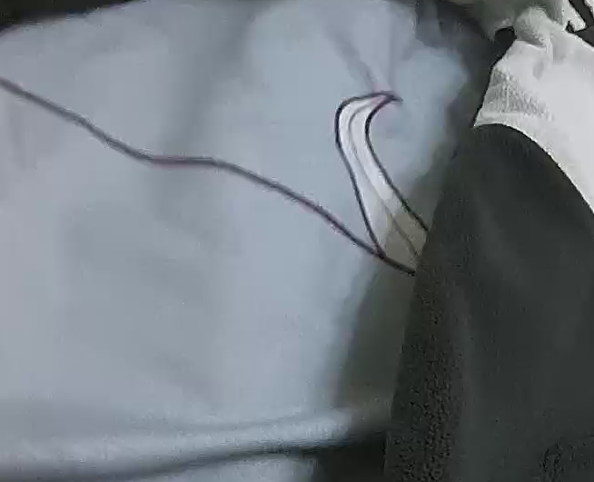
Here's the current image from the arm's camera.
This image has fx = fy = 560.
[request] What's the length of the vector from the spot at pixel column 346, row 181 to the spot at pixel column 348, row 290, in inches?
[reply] 1.7 in.
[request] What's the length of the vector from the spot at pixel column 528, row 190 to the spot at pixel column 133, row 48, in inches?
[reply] 6.3 in.
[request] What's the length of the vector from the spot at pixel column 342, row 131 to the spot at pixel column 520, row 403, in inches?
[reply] 4.5 in.
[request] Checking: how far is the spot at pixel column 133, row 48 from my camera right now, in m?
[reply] 0.211 m.
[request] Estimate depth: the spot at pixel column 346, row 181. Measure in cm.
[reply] 19.6 cm.
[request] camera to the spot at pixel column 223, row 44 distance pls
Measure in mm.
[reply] 217 mm.
